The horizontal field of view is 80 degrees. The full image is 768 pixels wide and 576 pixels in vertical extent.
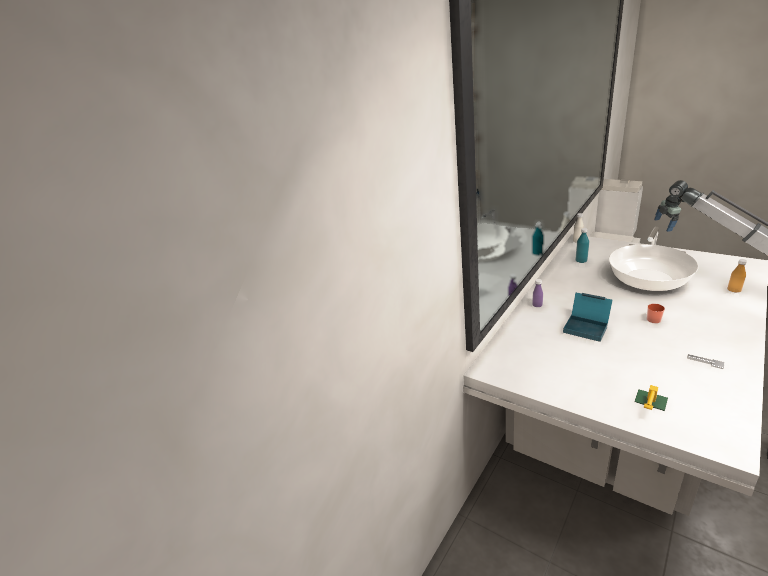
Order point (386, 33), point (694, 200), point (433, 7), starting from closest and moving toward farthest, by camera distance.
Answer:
1. point (386, 33)
2. point (433, 7)
3. point (694, 200)

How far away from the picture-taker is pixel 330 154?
45.60 inches

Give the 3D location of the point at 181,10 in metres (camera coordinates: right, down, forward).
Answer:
(-0.349, -0.478, 0.793)

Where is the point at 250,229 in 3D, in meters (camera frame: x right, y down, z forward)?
(-0.291, -0.128, 1.005)

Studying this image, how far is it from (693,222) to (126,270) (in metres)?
4.613

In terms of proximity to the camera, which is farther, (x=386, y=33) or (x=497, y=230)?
(x=497, y=230)

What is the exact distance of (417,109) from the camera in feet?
4.681

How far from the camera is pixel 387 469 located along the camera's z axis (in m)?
1.748

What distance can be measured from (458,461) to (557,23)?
2.181 meters

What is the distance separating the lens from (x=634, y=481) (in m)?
2.216

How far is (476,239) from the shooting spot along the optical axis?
1.897 metres

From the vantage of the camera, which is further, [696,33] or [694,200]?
[696,33]

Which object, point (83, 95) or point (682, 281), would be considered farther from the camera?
point (682, 281)

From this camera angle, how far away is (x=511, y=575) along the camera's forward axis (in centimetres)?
221.3

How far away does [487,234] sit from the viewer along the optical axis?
78.62 inches

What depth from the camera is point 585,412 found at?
189.0cm

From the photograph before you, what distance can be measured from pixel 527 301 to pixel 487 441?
84.7 centimetres

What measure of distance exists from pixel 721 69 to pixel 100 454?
4.503 metres

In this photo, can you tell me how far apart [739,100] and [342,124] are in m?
3.801

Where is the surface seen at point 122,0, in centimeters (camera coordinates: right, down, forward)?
(-40.8, -44.8, 71.8)

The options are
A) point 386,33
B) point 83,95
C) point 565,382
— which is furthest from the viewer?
point 565,382

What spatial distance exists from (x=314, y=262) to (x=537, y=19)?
1567 mm

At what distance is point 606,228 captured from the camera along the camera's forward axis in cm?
384.8
